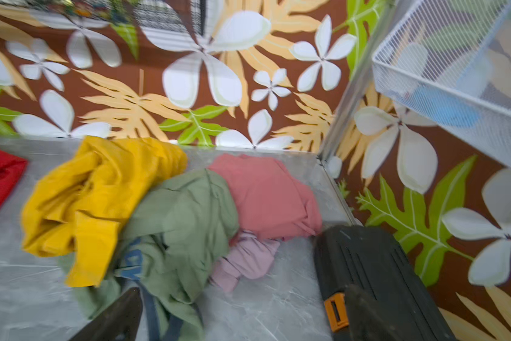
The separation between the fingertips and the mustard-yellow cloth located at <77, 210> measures 27.6 cm.
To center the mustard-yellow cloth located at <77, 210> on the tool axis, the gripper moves 21.3 cm to the left and 6.5 cm down.
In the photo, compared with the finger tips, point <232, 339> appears lower.
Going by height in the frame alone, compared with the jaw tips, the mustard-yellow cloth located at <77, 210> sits higher.
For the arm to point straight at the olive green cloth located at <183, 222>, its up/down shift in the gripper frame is 8.5 cm down.
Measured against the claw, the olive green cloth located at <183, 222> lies left.
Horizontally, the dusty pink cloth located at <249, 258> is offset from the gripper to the right.
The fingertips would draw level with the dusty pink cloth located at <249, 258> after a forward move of 19.0 cm.
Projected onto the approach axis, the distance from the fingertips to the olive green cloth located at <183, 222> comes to 16.6 cm.
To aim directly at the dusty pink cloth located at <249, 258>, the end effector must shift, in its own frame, down.
